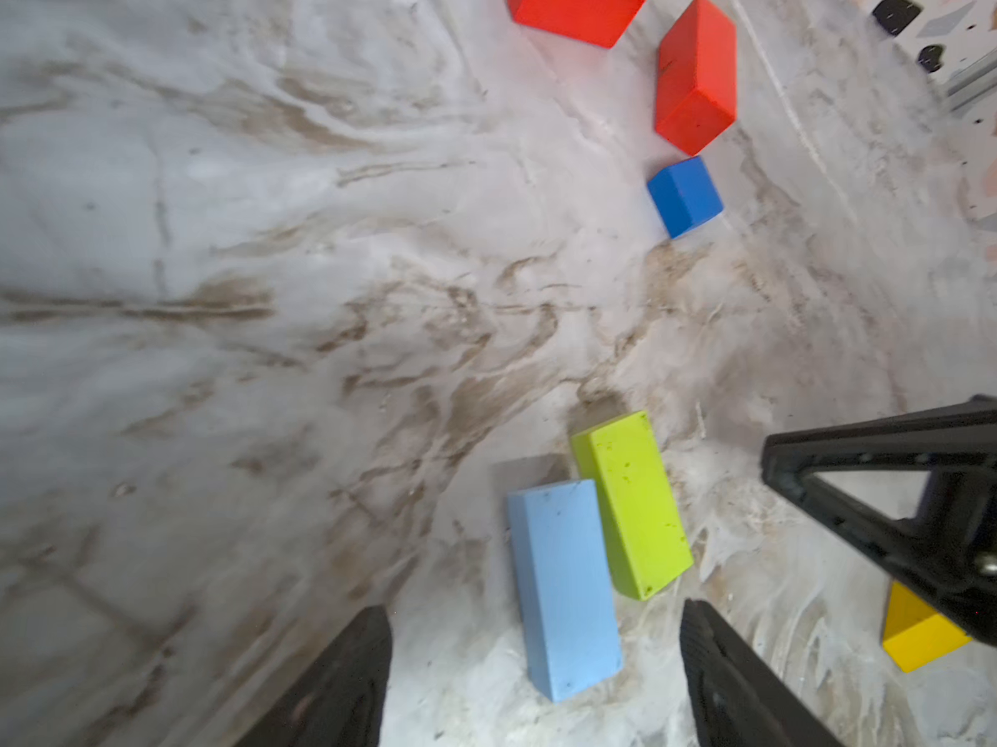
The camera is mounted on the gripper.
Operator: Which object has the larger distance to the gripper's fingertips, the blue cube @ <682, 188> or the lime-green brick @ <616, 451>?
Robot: blue cube
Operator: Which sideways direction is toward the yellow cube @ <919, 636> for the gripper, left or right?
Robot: right
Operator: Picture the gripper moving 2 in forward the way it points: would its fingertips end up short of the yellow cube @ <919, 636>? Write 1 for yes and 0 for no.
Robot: 1
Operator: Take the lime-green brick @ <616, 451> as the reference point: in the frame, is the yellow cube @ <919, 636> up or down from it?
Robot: down
